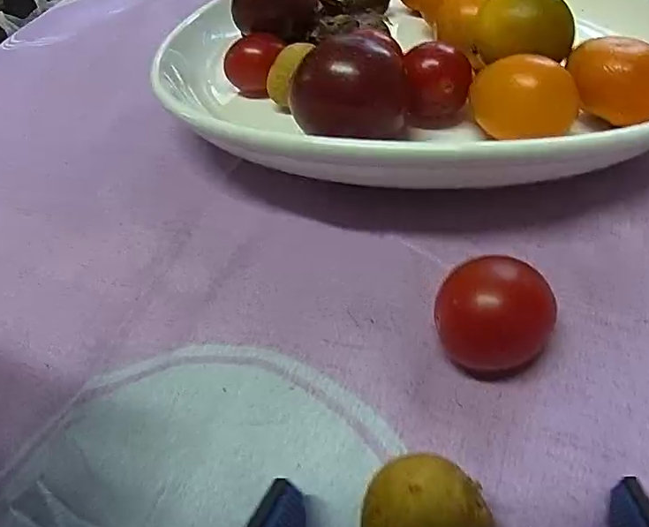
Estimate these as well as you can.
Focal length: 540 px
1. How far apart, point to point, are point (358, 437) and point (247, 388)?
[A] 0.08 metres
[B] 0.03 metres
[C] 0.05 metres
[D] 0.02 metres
[B]
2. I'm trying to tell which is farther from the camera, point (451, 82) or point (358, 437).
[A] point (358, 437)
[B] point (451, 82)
[B]
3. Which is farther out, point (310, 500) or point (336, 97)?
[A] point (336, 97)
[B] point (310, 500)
[A]
